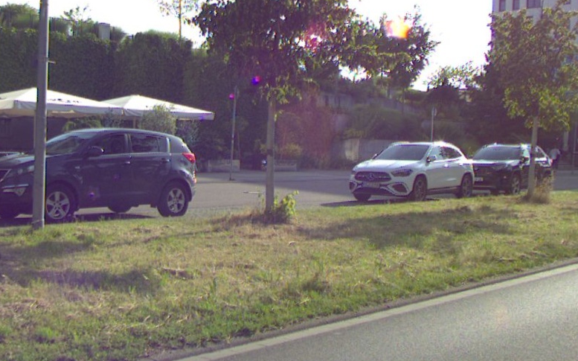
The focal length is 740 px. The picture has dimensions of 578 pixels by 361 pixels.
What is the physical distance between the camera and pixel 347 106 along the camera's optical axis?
149ft

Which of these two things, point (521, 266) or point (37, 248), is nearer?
point (37, 248)

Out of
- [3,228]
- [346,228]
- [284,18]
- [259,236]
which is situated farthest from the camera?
[346,228]

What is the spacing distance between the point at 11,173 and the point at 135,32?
29.0 metres

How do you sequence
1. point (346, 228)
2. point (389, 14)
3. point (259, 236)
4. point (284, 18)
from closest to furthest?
point (259, 236) < point (284, 18) < point (346, 228) < point (389, 14)

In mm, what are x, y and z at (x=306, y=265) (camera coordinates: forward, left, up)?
(8163, -154, -875)

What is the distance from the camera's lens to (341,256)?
9.86 metres

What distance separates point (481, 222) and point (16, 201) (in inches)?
320

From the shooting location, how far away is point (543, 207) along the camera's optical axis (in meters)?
17.7

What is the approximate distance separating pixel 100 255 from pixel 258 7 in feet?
16.5

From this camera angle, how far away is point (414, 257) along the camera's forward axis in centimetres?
970

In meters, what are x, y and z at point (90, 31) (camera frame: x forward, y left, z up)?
(39.20, 10.84, 7.88)

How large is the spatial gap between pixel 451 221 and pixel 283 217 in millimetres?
3149

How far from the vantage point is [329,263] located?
906cm

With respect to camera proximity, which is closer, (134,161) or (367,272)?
(367,272)

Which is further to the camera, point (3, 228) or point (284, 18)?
point (284, 18)

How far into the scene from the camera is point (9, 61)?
1381 inches

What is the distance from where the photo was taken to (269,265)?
882 centimetres

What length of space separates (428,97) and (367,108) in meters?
17.7

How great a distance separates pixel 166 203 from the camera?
13.5m

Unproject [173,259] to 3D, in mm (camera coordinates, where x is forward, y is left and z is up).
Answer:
(8604, 1349, -891)

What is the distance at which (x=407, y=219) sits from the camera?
14015 mm

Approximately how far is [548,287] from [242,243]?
3665 mm
